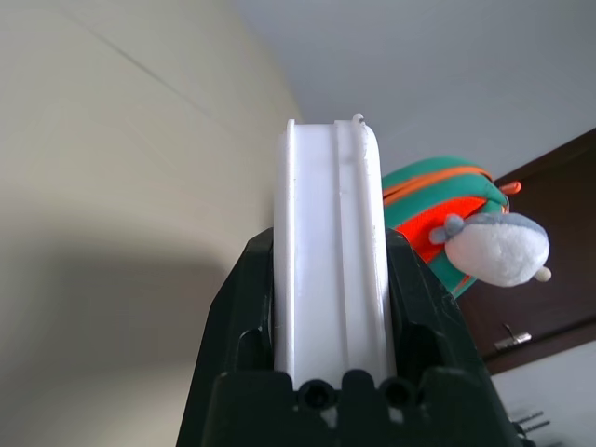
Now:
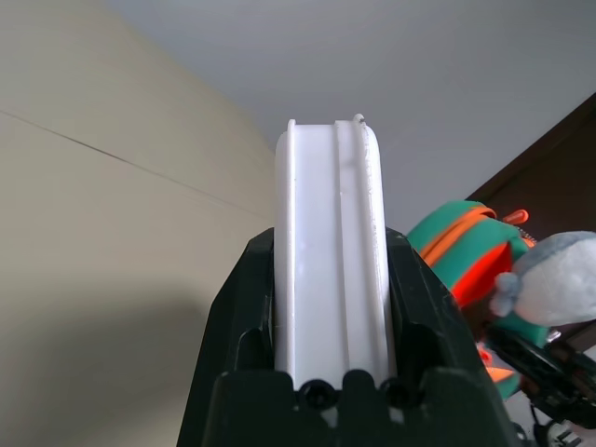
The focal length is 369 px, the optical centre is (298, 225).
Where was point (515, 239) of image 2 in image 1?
moved
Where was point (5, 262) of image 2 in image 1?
[42, 157]
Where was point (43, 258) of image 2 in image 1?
[77, 162]
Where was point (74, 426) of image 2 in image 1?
[95, 330]
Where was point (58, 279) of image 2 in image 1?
[90, 186]
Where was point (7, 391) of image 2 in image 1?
[39, 284]
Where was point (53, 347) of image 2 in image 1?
[81, 252]
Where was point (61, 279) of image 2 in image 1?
[93, 187]
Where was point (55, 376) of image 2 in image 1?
[81, 280]
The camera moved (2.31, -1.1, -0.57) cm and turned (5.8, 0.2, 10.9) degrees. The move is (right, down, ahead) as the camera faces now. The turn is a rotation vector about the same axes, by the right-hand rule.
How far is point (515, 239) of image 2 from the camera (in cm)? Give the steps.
In image 1: it moved, so can't triangulate
Estimated depth ≈ 34.1 cm
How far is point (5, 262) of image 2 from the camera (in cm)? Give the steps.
In image 1: (42, 157)
Lens distortion: small
Without the rotation = (42, 157) rotated by (-5.8, -0.2, -10.9) degrees = (37, 244)
Disparity in x = 37 − 5 = 32 px
Pixels from centre = 37 − 298 = -261 px
Depth = (focal length × move right − pixels from centre × move ahead) ÷ disparity = (369 × 2.31 − (-261) × (-0.57)) ÷ 32 = (852.39 − 148.77) ÷ 32 = 703.62 ÷ 32 = 22.0 cm
